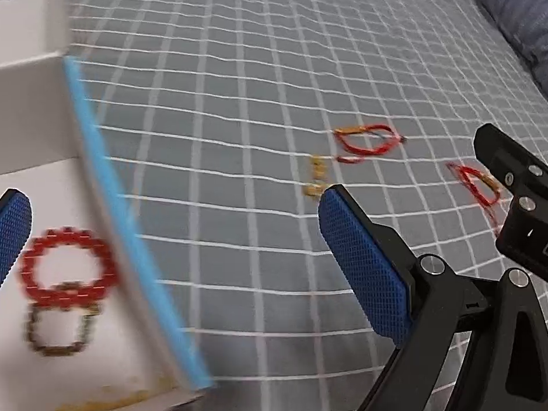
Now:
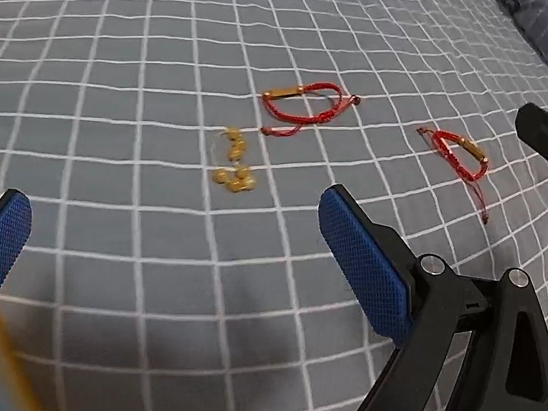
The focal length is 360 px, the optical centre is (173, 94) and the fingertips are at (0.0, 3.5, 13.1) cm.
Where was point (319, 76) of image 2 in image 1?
[375, 119]
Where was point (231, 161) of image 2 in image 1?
[316, 179]
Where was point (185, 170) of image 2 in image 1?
[283, 184]
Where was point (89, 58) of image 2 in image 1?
[198, 92]
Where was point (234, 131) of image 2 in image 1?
[316, 157]
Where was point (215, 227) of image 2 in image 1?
[308, 228]
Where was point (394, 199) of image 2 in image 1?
[430, 214]
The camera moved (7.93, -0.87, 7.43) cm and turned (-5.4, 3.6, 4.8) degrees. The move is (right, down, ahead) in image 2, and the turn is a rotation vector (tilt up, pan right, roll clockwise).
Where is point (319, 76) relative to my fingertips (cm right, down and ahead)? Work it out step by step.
Same point in image 1: (375, 119)
Lens distortion: too large to triangulate
Depth by eye ≈ 33.3 cm
Right of the camera ≈ 14.4 cm
Down from the camera ≈ -1.8 cm
From the fingertips = (right, down, depth) - fingertips = (14.4, -1.8, 33.3) - (0.0, 3.5, 13.1) = (14.4, -5.3, 20.2) cm
Between the fingers? no
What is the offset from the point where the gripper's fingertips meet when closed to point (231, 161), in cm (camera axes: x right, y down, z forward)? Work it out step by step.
Same point in image 1: (316, 179)
Lens distortion: too large to triangulate
Depth by eye ≈ 26.1 cm
Right of the camera = (x - centre x) * depth / focal length = (231 - 173) * 26.1 / 360 = 4.2 cm
Down from the camera = (y - centre y) * depth / focal length = (161 - 94) * 26.1 / 360 = 4.9 cm
From the fingertips = (right, down, depth) - fingertips = (4.2, 4.9, 26.1) - (0.0, 3.5, 13.1) = (4.2, 1.4, 13.0) cm
Between the fingers? no
